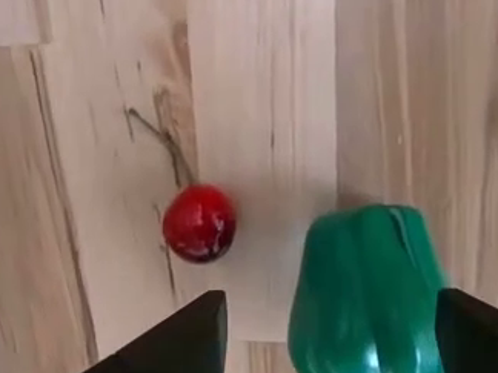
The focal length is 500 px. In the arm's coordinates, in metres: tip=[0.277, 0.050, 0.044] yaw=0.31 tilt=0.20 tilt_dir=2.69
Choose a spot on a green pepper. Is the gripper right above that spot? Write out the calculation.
Green pepper: pixel (369, 304)
Where the gripper would land: (343, 281)
Error right in the image ≈ 0.007 m
Error up in the image ≈ -0.004 m
Image right, in the arm's axes = (cos(yaw), sin(yaw)) = (cos(0.31), sin(0.31)) = (0.952, 0.305)
Image up, in the arm's axes = (-sin(yaw), cos(yaw)) = (-0.305, 0.952)
Move = error right · image right + error up · image up = 0.007 · (0.952, 0.305) + (-0.004) · (-0.305, 0.952) = (0.008, -0.002) m
New position = tip + move = (0.277, 0.050) + (0.008, -0.002) = (0.285, 0.048) m
Length of the move = √(0.008² + (-0.002)²) = 0.008 m
Lined up (within 0.02 m)? 0.008 < 0.02, so yes
